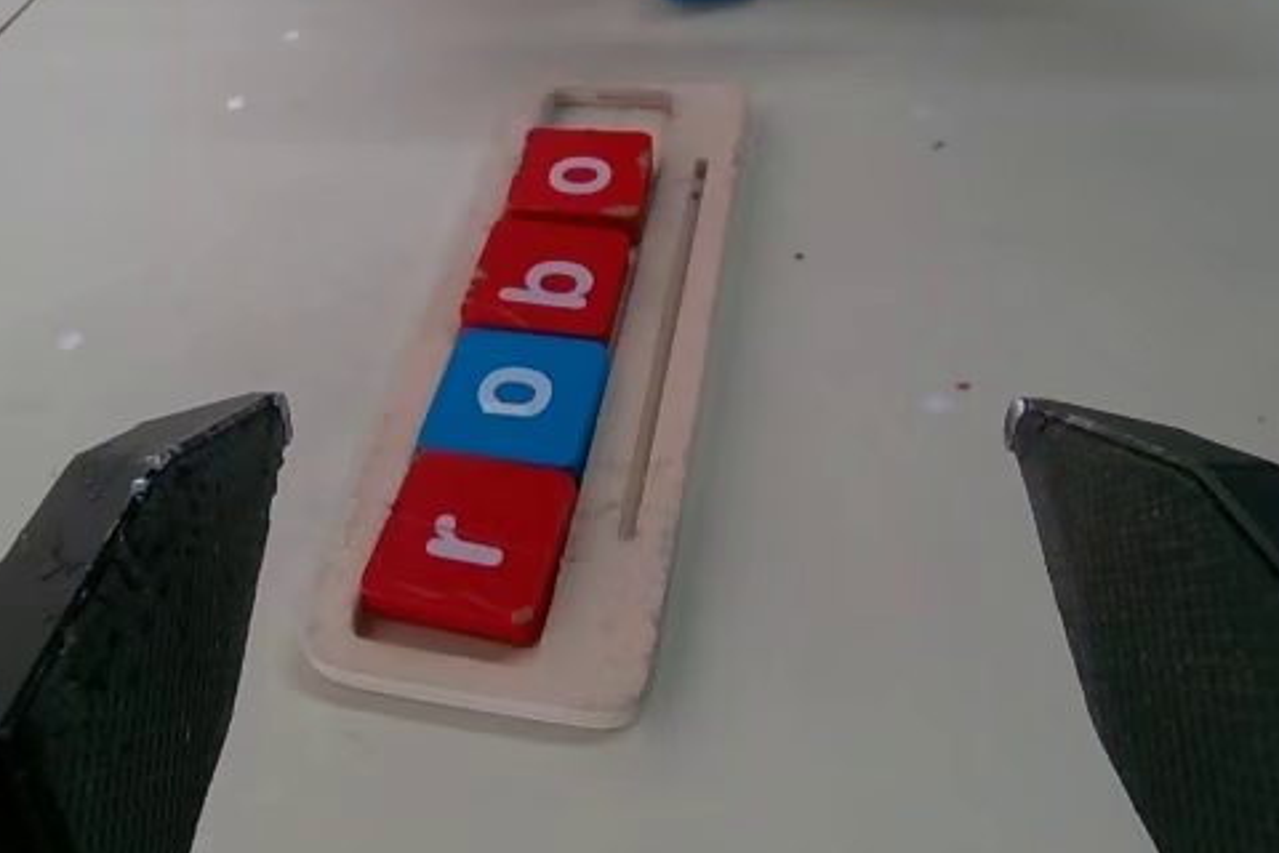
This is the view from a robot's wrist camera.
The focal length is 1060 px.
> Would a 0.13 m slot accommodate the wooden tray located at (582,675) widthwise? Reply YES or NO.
YES.
